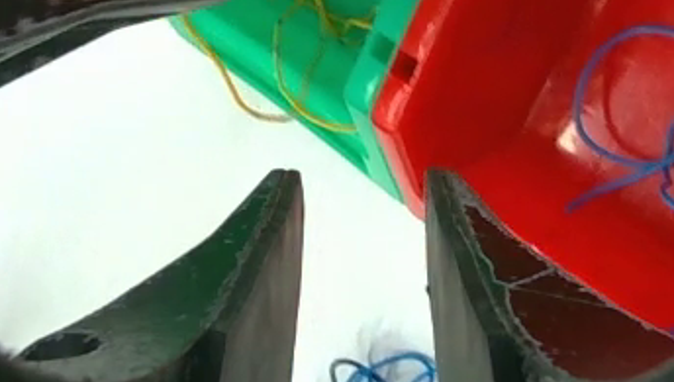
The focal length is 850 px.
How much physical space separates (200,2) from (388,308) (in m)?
0.166

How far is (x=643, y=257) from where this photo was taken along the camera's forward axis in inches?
9.36

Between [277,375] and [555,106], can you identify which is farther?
[555,106]

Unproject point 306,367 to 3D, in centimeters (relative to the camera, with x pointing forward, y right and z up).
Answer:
(35.2, -1.2, -7.0)

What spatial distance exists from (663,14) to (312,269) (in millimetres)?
169

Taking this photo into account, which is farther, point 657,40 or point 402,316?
point 402,316

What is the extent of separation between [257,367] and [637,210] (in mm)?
186

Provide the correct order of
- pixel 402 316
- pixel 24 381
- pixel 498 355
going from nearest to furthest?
1. pixel 24 381
2. pixel 498 355
3. pixel 402 316

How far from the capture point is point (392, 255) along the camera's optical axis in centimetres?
31.8

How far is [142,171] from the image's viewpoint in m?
0.403

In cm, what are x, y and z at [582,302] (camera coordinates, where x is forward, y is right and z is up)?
(8.8, 2.5, -1.1)

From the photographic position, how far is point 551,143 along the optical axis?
0.265 meters

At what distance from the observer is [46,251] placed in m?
0.461

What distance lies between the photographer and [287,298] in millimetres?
117

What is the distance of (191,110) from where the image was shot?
0.375m

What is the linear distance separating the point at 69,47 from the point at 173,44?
18.8 cm

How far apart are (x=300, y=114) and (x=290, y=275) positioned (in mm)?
171

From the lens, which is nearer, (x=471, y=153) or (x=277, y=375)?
(x=277, y=375)

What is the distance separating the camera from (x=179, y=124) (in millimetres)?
381

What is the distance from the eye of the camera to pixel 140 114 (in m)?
0.397

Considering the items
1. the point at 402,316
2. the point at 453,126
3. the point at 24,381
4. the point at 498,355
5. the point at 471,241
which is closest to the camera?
the point at 24,381

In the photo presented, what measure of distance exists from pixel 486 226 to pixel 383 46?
4.40 inches

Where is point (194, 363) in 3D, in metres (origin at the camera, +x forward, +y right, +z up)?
(0.069, -0.011, -0.013)
